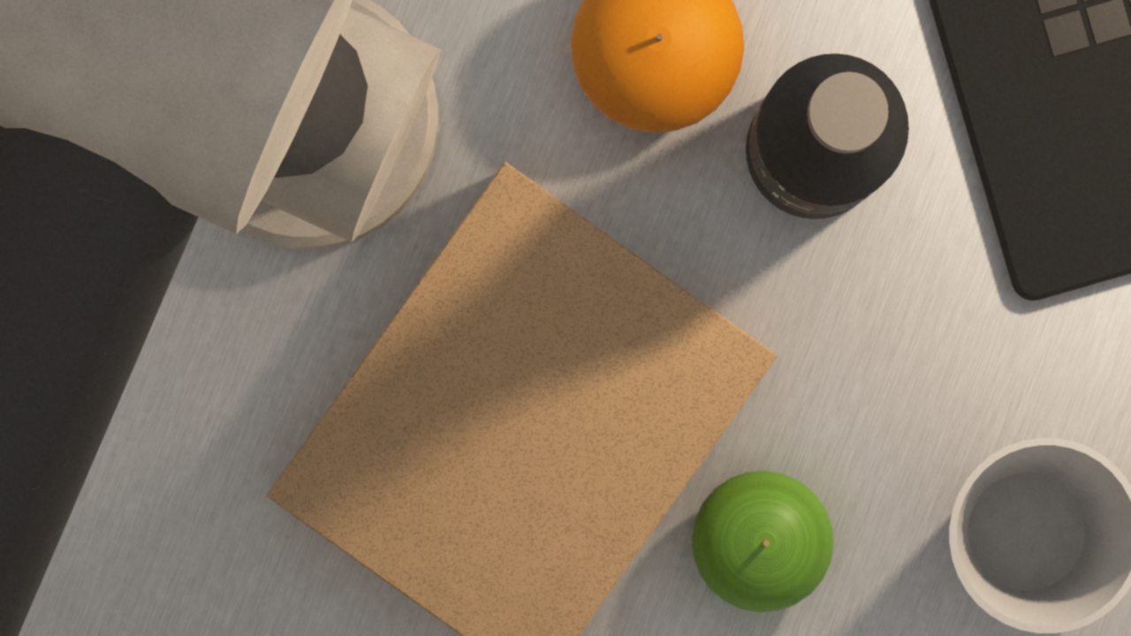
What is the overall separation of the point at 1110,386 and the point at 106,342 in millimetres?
737

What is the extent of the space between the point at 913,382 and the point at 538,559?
0.611 feet

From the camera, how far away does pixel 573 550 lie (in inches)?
75.75

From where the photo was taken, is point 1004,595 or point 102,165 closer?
point 102,165

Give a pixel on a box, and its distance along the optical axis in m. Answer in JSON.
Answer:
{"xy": [521, 420], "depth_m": 1.926}

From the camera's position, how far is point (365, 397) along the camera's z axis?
192.6 centimetres

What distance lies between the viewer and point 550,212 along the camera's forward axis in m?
1.928

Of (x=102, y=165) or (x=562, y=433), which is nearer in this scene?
(x=102, y=165)

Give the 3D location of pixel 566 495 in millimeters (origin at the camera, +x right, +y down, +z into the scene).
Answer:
(1, 74, 1925)

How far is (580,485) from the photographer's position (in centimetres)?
192.5

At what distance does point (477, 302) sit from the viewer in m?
1.927

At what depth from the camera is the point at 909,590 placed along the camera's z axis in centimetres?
198.0

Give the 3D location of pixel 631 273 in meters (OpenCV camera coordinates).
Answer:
(0.028, -0.019, 1.927)

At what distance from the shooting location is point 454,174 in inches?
78.12

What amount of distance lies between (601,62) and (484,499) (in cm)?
18.9

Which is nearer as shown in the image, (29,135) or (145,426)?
(29,135)

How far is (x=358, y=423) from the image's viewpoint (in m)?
1.925

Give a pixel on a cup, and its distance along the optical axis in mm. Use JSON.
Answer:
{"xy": [1043, 535], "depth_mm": 1976}

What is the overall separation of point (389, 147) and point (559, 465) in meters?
0.182
